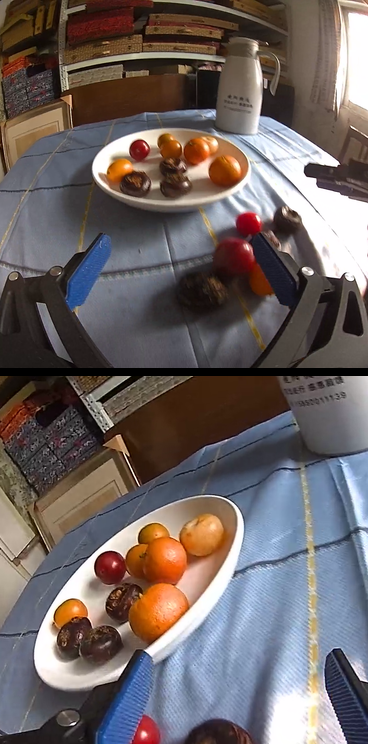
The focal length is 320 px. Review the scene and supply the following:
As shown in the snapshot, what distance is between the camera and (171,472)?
2.049ft

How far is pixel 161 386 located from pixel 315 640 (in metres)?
1.209

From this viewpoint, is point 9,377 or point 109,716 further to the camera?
point 9,377

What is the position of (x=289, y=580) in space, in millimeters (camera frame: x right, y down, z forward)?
(79, 15, 231)

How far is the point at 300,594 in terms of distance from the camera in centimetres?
21.4

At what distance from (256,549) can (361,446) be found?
0.183 metres

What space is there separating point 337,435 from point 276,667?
0.277 metres

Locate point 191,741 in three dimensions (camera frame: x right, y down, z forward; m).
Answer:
(0.001, 0.097, 0.154)

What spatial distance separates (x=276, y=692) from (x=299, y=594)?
0.253 feet

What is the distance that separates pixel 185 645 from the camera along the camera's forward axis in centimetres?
24.3

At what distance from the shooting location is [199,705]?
0.194m

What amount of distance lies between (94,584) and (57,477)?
4.336 ft

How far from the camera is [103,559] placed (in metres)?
0.363

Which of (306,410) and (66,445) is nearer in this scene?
(306,410)

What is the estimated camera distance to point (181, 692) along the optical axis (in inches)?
8.32

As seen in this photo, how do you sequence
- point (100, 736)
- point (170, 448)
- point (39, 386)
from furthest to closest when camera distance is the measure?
1. point (39, 386)
2. point (170, 448)
3. point (100, 736)

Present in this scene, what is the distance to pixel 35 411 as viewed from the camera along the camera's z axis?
1384 mm

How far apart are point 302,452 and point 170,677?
1.070ft

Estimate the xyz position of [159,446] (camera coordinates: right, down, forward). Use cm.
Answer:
(-10.7, -44.7, 122.1)

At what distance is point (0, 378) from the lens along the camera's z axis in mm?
1206

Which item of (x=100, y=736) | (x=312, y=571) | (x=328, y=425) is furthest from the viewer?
(x=328, y=425)

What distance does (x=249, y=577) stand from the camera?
0.259 m

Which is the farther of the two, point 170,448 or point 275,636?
point 170,448
